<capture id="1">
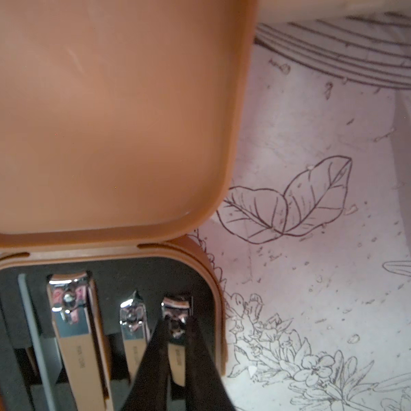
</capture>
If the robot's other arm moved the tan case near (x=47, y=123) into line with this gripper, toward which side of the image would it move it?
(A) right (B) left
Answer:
A
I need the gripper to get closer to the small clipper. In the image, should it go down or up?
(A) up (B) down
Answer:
A
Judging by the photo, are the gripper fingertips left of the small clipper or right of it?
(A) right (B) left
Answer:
A
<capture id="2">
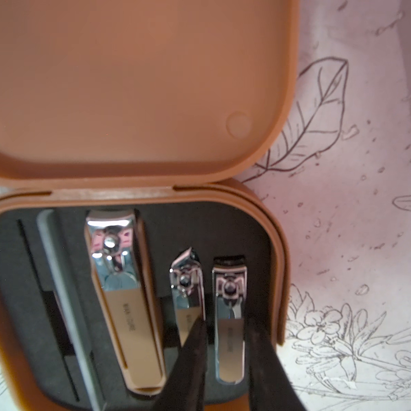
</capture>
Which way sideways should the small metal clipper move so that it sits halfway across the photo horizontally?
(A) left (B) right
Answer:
B
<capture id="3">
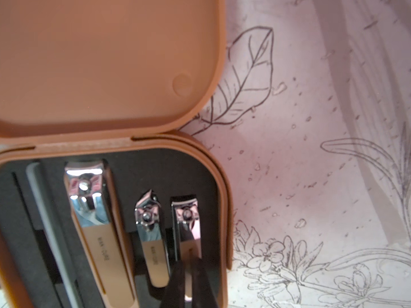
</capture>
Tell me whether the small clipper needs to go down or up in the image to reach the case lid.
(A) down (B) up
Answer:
B
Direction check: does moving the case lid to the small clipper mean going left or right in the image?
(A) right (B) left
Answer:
A
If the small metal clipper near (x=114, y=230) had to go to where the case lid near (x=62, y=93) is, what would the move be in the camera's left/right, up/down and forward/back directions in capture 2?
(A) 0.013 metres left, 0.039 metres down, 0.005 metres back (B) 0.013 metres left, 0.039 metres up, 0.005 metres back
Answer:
B
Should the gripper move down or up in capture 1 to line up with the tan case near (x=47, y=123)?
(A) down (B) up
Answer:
B
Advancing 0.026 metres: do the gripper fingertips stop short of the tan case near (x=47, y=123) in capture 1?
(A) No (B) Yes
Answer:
A
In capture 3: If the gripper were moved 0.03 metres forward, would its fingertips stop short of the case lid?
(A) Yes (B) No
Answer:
B
